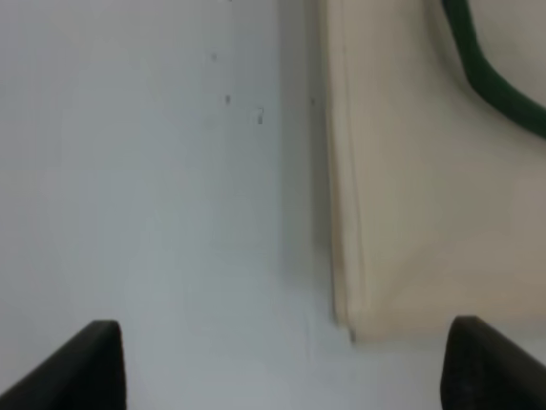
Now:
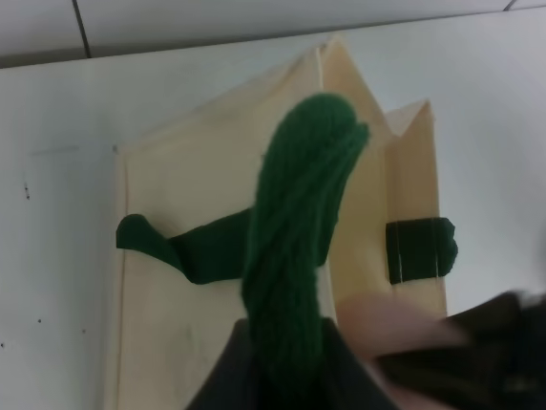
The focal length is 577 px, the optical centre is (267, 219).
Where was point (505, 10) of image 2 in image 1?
out of view
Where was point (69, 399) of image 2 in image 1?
[327, 56]
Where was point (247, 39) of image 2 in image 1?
out of view
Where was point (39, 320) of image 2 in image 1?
out of view
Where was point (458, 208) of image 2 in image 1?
out of view
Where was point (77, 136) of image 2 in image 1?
out of view
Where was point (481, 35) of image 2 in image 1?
out of view
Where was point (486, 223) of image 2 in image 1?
out of view
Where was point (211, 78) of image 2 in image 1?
out of view
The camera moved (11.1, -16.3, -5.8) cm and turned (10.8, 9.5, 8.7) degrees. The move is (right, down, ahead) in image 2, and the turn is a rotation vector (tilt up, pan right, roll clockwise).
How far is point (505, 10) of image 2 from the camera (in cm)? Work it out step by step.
Match in image 1: out of view, so can't triangulate
Estimated depth: about 59.1 cm
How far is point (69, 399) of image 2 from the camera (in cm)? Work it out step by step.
Match in image 1: (327, 56)
Lens distortion: small
With the camera's turn undone = (327, 56) rotated by (-10.8, -9.5, -8.7) degrees = (214, 169)
Parallax in y = 169 - 399 = -230 px
Pixels from centre = 169 - 219 = -50 px
Depth = (focal length * move down - pixels from centre * move ahead) / parallax = (577 * (-16.3) - (-50) * (-5.8)) / (-230) = (-9405.1 - 290) / (-230) = -9695.1 / (-230) = 42.2 cm
